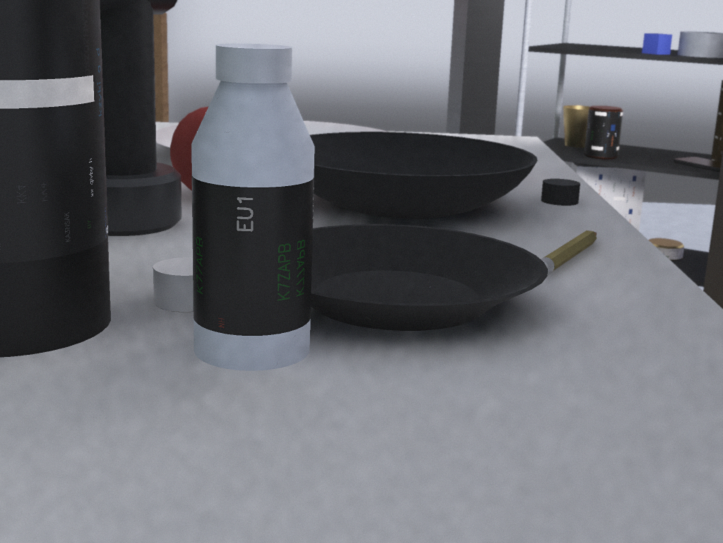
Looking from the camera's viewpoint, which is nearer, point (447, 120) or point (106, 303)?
point (106, 303)

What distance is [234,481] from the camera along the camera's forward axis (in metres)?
0.310

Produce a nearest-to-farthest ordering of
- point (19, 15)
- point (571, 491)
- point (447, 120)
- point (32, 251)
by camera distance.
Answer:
point (571, 491) < point (19, 15) < point (32, 251) < point (447, 120)

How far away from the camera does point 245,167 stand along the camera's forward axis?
37.5 centimetres

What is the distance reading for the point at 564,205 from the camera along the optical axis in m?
0.729

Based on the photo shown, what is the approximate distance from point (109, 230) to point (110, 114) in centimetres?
6.9

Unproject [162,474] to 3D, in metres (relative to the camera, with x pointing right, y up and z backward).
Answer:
(-0.064, -0.064, -0.313)

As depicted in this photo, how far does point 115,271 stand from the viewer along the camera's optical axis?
0.525 m

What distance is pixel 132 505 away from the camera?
294 mm

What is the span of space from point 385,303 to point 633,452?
12.5 centimetres

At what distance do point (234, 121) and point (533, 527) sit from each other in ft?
0.613

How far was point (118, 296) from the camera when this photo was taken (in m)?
0.484

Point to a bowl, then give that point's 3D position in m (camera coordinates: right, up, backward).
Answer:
(414, 160), at (0.042, 0.087, -0.775)

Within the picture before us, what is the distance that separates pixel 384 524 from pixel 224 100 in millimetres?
177

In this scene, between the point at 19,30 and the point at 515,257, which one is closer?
the point at 19,30

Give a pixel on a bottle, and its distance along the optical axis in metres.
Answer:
(252, 215), 0.380 metres

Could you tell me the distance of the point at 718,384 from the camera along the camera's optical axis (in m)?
0.403

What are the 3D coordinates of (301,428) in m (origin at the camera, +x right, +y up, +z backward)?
(-0.021, -0.056, -0.348)

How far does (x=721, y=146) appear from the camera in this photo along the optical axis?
85.35 inches
